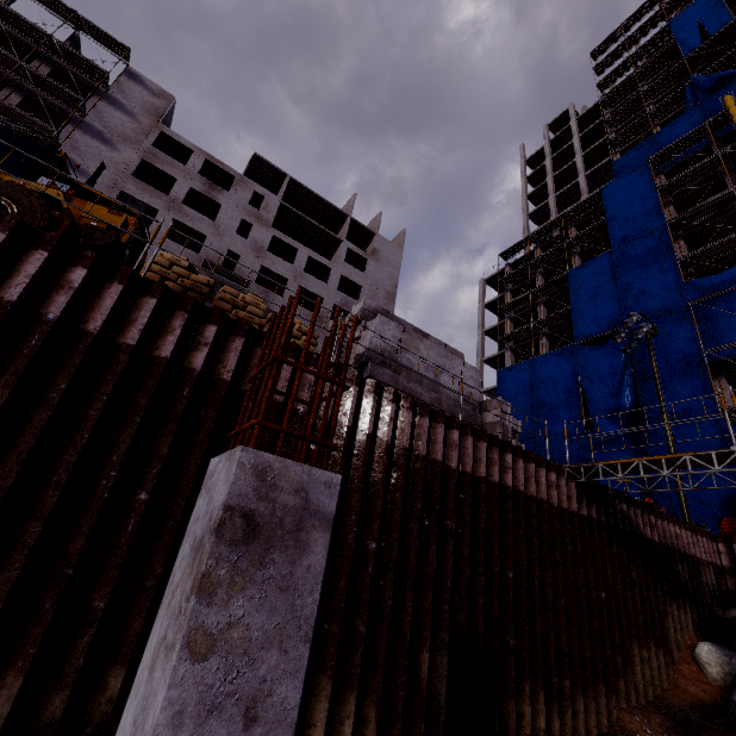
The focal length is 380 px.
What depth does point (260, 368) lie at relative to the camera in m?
2.38

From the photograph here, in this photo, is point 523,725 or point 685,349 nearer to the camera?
point 523,725

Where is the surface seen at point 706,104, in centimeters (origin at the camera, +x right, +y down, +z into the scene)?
(3141, -2444, 3582)

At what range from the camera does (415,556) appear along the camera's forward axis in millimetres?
7526

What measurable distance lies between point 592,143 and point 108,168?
188 ft

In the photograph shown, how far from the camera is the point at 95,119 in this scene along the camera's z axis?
3098 centimetres

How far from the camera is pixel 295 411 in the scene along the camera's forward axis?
709 centimetres

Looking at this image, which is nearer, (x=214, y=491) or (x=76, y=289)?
(x=214, y=491)

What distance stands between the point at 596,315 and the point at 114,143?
42.3m

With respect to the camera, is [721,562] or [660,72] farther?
[660,72]

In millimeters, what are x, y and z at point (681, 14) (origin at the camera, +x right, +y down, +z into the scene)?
(34341, -38621, 42322)

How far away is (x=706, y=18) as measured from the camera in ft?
129

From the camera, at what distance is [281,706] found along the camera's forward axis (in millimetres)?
1658

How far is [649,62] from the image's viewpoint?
43866 millimetres

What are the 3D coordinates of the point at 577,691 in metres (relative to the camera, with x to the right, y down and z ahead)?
(4.94, 7.66, 9.01)

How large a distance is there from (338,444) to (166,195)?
112ft

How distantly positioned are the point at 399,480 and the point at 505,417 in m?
5.18

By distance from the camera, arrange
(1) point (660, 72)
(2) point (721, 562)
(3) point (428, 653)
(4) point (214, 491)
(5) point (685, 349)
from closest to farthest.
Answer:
(4) point (214, 491)
(3) point (428, 653)
(2) point (721, 562)
(5) point (685, 349)
(1) point (660, 72)

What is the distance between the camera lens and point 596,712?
928cm

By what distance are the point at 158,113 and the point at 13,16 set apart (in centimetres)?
1025

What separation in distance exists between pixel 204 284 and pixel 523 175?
6295 centimetres

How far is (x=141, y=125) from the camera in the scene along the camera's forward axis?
3312cm

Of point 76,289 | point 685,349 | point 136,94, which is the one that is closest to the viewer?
point 76,289
